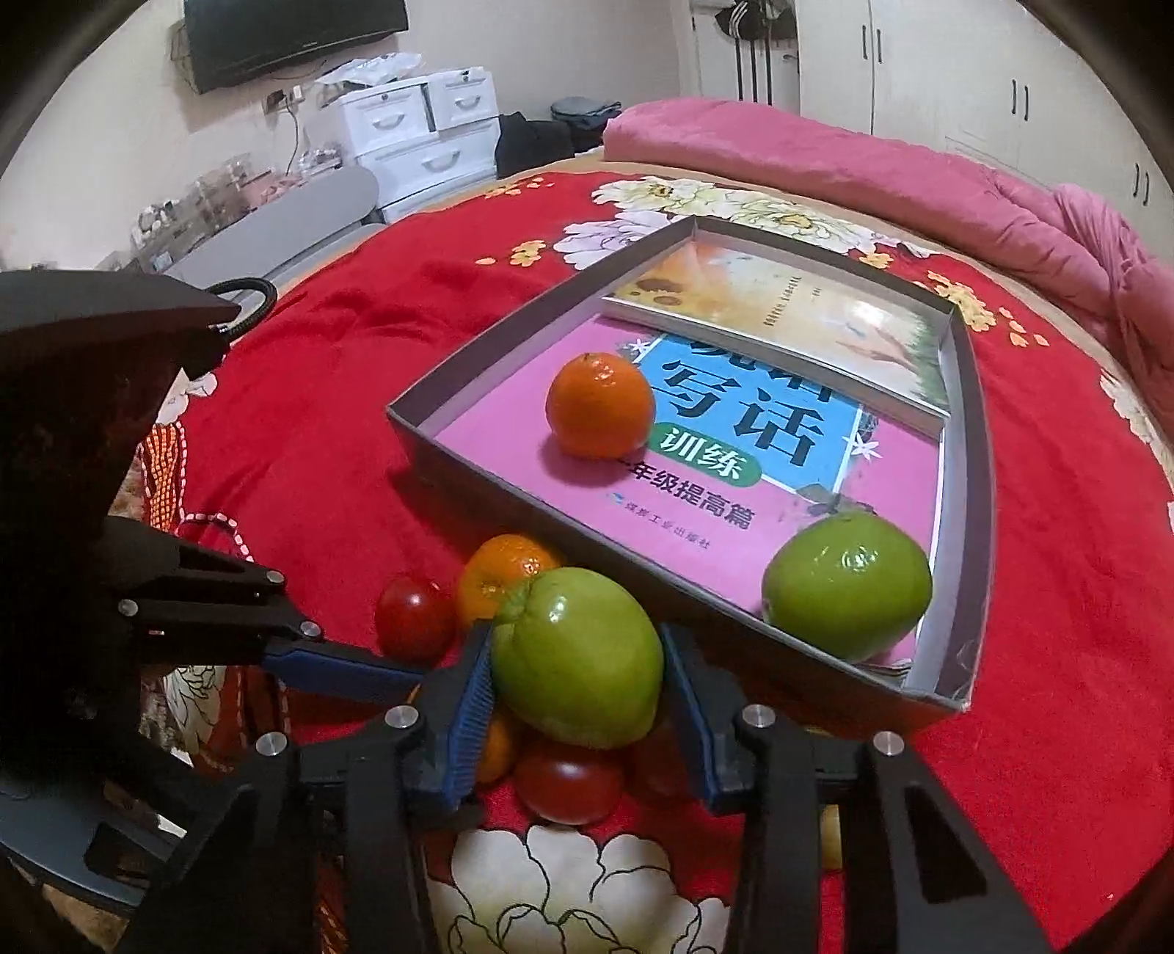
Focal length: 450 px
1. compared to the orange at (x=601, y=405), is the small red tomato at (x=564, y=783) closer to or farther from the camera?
closer
2. Does sliding the green fruit at (x=577, y=657) across to the orange at (x=601, y=405) bring it closer to the camera or take it farther from the camera?
farther
3. Is the orange at (x=601, y=405) less wide than 0.73 inches?
No
4. Is the green fruit at (x=577, y=657) too wide for fingers limited to a 3 inches opening?
No
5. Toward the green fruit at (x=577, y=657) in the image: is the orange at (x=601, y=405) moved up or down?
down
6. In the wrist camera image, which vertical direction is the orange at (x=601, y=405) from the small red tomato at (x=564, y=783)? Reply with down or up.
up
